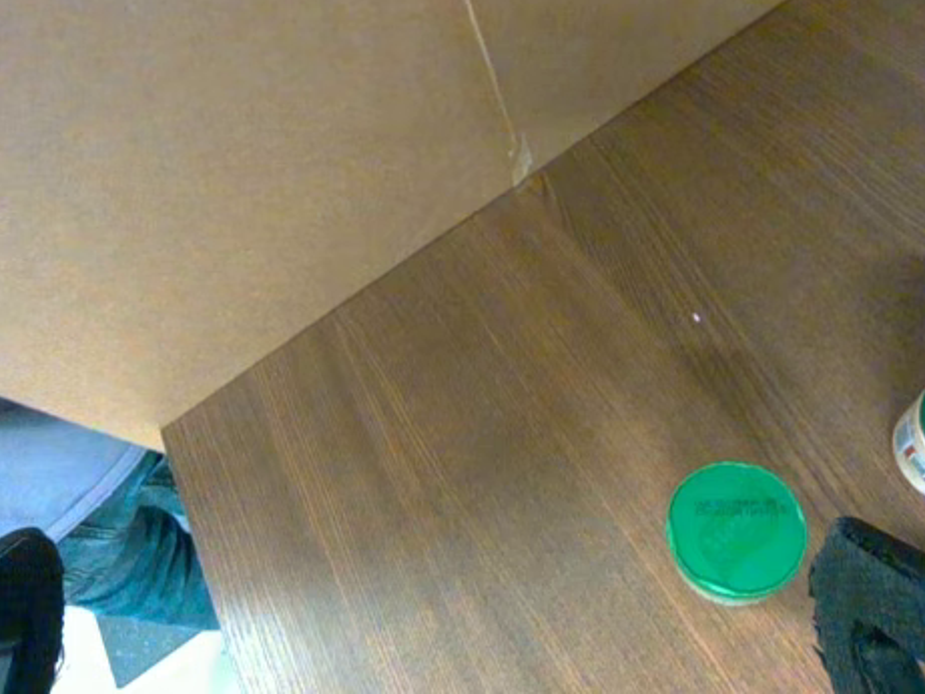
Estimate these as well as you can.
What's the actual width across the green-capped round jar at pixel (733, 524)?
About 6.5cm
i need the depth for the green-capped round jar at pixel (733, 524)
About 32.4cm
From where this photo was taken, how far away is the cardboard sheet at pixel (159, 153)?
About 37.4cm
